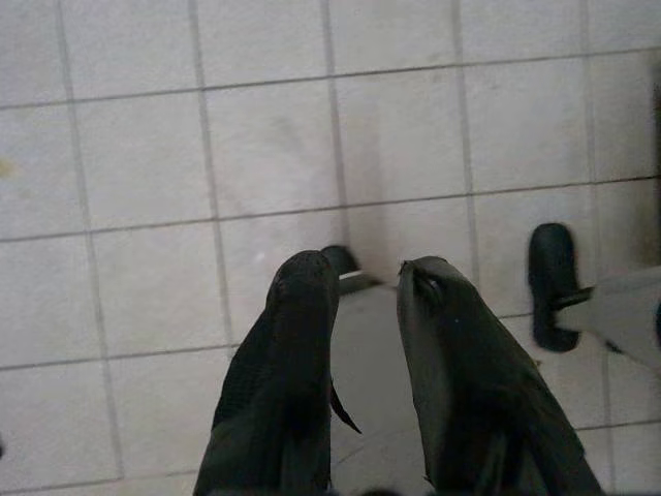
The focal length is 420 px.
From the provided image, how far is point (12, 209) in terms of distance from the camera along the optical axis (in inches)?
25.39

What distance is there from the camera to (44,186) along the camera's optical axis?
25.19 inches

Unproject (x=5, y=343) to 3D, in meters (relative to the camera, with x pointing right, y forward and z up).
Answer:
(-0.513, 0.655, -0.151)

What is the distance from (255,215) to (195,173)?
11.0cm

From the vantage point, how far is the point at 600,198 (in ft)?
2.057

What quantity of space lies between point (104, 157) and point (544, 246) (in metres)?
0.670

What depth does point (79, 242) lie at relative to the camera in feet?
2.116

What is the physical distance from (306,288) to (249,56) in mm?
623

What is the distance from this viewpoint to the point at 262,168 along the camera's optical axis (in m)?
0.626

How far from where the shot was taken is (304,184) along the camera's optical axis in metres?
0.627

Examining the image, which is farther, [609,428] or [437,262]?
[609,428]

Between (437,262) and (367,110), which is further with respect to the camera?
(367,110)

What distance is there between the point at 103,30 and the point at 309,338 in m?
0.728

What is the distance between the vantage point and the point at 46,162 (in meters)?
0.636

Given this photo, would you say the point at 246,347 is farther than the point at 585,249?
No

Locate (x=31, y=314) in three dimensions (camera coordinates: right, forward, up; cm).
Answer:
(-47.0, 65.0, -10.5)

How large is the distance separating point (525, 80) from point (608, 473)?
2.019 feet

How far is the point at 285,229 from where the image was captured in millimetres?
632

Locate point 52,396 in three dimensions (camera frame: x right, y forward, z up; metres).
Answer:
(-0.440, 0.654, -0.233)

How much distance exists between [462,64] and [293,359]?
653 mm

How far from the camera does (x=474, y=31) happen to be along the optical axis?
0.614 m
